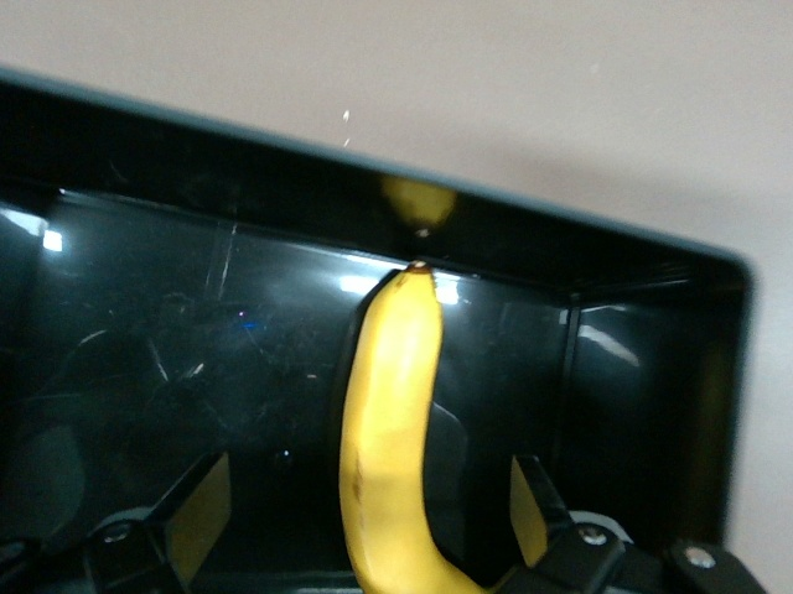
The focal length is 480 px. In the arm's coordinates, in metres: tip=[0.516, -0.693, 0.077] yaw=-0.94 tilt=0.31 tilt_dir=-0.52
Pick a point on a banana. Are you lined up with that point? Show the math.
Banana: pixel (390, 433)
Where the gripper would land: (348, 451)
Gap right in the image ~ 0.018 m
Gap up in the image ~ 0.008 m
Image right, in the arm's axes = (cos(yaw), sin(yaw)) = (cos(-0.94), sin(-0.94)) = (0.590, -0.808)
Image up, in the arm's axes = (-sin(yaw), cos(yaw)) = (0.808, 0.590)
Move = gap right * image right + gap up * image up = 0.018 * (0.590, -0.808) + 0.008 * (0.808, 0.590) = (0.017, -0.010) m
New position = tip + move = (0.516, -0.693) + (0.017, -0.010) = (0.533, -0.703) m
Distance to move = sqrt(0.017**2 + (-0.010)**2) = 0.01972 m
Lined up (within 0.02 m)? 0.01972 < 0.02, so yes
